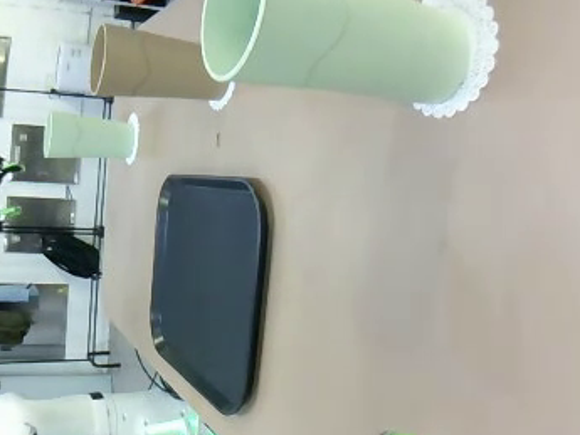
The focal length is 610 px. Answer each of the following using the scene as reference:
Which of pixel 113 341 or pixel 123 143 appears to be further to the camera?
pixel 113 341

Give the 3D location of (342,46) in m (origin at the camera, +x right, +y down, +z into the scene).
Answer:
(0.031, -0.096, 0.334)

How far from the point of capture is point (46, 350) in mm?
4237

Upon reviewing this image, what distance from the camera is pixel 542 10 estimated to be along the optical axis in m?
0.34

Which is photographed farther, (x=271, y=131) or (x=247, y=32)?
(x=271, y=131)

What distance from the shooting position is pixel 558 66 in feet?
1.07

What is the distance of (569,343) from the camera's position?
31.1cm

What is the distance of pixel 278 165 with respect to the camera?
61.2 cm

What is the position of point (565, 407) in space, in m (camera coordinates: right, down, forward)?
(0.157, 0.100, 0.307)

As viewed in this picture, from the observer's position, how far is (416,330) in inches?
16.66

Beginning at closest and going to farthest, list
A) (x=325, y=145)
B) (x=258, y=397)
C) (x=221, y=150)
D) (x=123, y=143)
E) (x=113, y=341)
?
(x=325, y=145) → (x=258, y=397) → (x=221, y=150) → (x=123, y=143) → (x=113, y=341)

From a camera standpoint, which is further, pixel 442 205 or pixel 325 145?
pixel 325 145

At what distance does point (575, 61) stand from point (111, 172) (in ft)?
3.45

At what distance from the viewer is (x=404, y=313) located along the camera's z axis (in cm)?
43.5

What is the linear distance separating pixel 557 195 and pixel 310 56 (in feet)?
0.52

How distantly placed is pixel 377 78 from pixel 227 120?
0.39m

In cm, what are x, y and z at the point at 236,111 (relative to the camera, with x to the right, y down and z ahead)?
(-6.0, -12.4, 70.4)

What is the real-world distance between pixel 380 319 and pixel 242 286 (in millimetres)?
235

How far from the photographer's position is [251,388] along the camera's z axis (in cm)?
62.1

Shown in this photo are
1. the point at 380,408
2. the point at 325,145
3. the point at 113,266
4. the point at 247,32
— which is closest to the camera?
the point at 247,32

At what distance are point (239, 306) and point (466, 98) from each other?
366 millimetres

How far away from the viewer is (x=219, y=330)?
707 mm

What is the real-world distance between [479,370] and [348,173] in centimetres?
20.3
